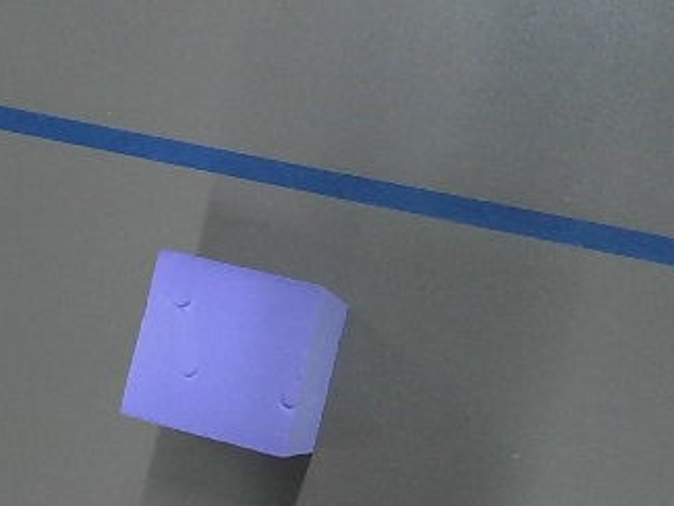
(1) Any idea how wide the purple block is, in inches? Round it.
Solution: 3 inches
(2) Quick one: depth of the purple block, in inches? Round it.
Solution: 13 inches
